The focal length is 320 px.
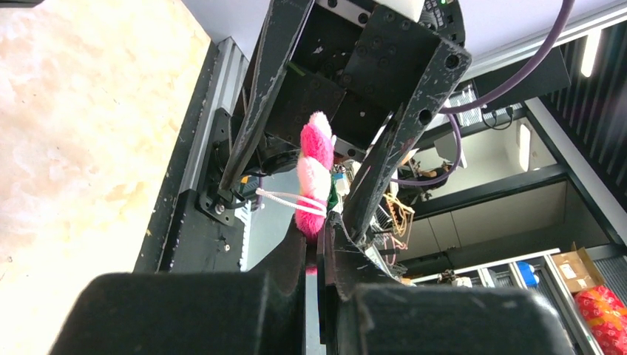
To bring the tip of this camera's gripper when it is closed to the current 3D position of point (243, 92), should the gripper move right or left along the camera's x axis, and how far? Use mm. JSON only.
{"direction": "left", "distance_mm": 48}

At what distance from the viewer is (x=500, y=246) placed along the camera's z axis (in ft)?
12.980

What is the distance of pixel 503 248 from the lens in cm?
393.2

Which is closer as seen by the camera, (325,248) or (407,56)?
(325,248)

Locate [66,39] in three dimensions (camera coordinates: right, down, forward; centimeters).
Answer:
(-25.2, -13.8, 31.6)

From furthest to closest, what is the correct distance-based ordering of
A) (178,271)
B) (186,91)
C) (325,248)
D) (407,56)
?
(186,91), (178,271), (407,56), (325,248)

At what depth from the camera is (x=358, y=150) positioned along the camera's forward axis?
0.720 ft

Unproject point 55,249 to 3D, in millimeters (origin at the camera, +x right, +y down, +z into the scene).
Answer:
(-209, 57, 250)

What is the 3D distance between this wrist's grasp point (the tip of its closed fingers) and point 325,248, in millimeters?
45

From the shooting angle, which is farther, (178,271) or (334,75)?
(178,271)

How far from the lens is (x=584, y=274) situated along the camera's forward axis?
116.02 inches

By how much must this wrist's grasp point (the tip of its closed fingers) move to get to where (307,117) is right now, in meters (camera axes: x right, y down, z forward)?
(-0.007, -0.058, 0.058)

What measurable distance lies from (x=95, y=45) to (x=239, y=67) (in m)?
0.335

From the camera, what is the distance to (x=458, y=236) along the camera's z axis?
4070 mm

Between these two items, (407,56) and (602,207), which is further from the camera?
(602,207)

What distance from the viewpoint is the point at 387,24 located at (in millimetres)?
179

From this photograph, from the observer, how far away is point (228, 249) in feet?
1.421

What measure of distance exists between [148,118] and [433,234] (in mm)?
4190

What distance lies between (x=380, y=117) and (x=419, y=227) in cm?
417.8

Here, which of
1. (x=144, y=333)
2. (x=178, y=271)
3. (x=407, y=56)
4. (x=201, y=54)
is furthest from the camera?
(x=201, y=54)

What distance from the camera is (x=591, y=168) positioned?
3.559 meters

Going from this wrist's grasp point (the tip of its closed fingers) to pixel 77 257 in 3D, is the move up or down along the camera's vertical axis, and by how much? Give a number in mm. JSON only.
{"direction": "down", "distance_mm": 47}

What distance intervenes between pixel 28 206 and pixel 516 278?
149.38 inches

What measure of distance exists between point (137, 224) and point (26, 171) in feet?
0.335

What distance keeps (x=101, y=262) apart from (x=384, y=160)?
0.875 ft

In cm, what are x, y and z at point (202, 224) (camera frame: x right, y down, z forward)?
(-14.9, 6.0, 41.0)

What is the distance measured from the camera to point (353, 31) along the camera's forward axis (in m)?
0.192
